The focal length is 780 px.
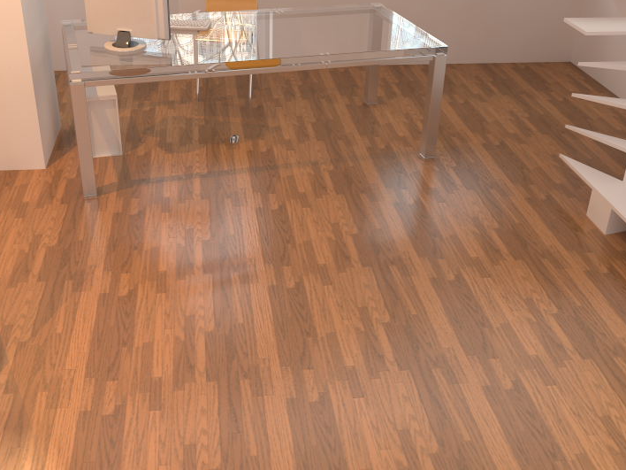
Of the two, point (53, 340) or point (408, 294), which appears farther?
point (408, 294)

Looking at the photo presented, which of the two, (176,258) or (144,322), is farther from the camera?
(176,258)

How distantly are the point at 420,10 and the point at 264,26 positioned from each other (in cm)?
206

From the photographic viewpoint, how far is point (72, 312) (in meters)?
3.56

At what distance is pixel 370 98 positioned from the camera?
594 centimetres

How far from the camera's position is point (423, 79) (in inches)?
257

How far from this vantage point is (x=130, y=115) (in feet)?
18.5

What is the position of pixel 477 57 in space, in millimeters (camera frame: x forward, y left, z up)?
(6903, -1446, 1560)

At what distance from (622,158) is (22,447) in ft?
13.5

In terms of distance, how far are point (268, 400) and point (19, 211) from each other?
2.08 meters

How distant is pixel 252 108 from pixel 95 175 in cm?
149

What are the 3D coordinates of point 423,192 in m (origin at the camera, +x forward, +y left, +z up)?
(4.72, -0.66, 0.25)

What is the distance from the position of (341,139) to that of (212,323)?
7.31 ft

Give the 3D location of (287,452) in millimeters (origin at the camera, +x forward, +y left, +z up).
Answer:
(2866, 92, -791)

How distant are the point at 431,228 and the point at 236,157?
1437 millimetres

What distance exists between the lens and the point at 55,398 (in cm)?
306

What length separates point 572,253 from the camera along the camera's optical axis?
4157 millimetres

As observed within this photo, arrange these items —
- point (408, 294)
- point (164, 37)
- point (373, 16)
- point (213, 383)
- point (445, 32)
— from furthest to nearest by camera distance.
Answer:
1. point (445, 32)
2. point (373, 16)
3. point (164, 37)
4. point (408, 294)
5. point (213, 383)

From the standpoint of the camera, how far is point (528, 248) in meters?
4.19

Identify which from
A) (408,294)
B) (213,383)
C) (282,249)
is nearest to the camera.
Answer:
(213,383)

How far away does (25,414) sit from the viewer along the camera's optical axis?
2980 mm

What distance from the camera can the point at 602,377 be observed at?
10.8 ft

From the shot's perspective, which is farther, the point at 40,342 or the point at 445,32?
the point at 445,32
